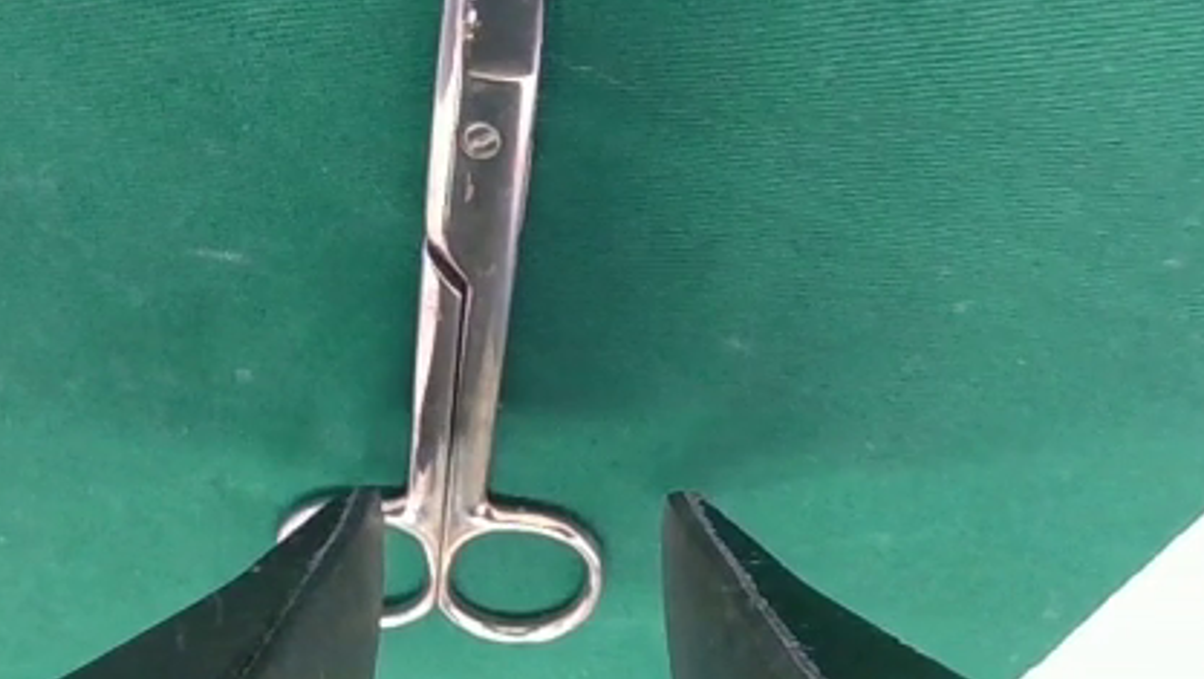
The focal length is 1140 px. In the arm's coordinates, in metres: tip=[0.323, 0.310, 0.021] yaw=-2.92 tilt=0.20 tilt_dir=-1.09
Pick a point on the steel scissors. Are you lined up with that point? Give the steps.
Steel scissors: pixel (446, 509)
Where the gripper would land: (525, 463)
Offset right in the picture ≈ -0.011 m
Offset up in the picture ≈ -0.009 m
Picture right, in the arm's axes = (cos(yaw), sin(yaw)) = (cos(-2.92), sin(-2.92)) = (-0.976, -0.220)
Picture up, in the arm's axes = (-sin(yaw), cos(yaw)) = (0.220, -0.976)
Move = offset right * picture right + offset up * picture up = -0.011 * (-0.976, -0.220) + (-0.009) * (0.220, -0.976) = (0.009, 0.011) m
Goal = tip + move = (0.323, 0.310) + (0.009, 0.011) = (0.332, 0.321) m
Distance to move = sqrt(0.009^2 + 0.011^2) = 0.014 m
Lined up (within 0.02 m)? 0.014 < 0.02, so yes
